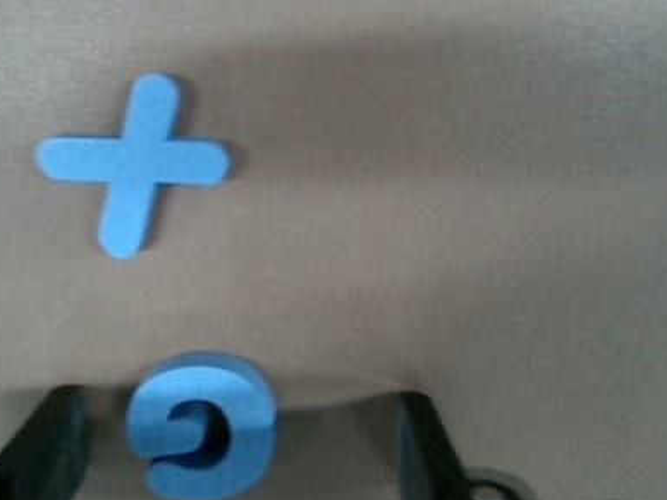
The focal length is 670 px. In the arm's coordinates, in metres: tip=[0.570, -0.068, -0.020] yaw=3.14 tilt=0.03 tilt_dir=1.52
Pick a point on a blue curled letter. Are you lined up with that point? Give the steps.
Blue curled letter: at (203, 425)
Where the gripper would land: (240, 436)
Gap right in the picture ≈ -0.006 m
Gap up in the picture ≈ 0.013 m
Picture right, in the arm's axes = (cos(yaw), sin(yaw)) = (cos(3.14), sin(3.14)) = (-1.000, 0.002)
Picture up, in the arm's axes = (-sin(yaw), cos(yaw)) = (-0.002, -1.000)
Move = gap right * picture right + gap up * picture up = -0.006 * (-1.000, 0.002) + 0.013 * (-0.002, -1.000) = (0.006, -0.013) m
New position = tip + move = (0.570, -0.068) + (0.006, -0.013) = (0.576, -0.081) m
Distance to move = sqrt(0.006^2 + (-0.013)^2) = 0.014 m
Lined up (within 0.02 m)? 0.014 < 0.02, so yes
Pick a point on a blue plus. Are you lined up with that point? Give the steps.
Blue plus: at (134, 160)
Where the gripper would land: (240, 436)
Gap right in the picture ≈ -0.017 m
Gap up in the picture ≈ 0.071 m
Picture right, in the arm's axes = (cos(yaw), sin(yaw)) = (cos(3.14), sin(3.14)) = (-1.000, 0.002)
Picture up, in the arm's axes = (-sin(yaw), cos(yaw)) = (-0.002, -1.000)
Move = gap right * picture right + gap up * picture up = -0.017 * (-1.000, 0.002) + 0.071 * (-0.002, -1.000) = (0.017, -0.071) m
New position = tip + move = (0.570, -0.068) + (0.017, -0.071) = (0.587, -0.139) m
Distance to move = sqrt(0.017^2 + (-0.071)^2) = 0.073 m
Lined up (within 0.02 m)? 0.073 >= 0.02, so no
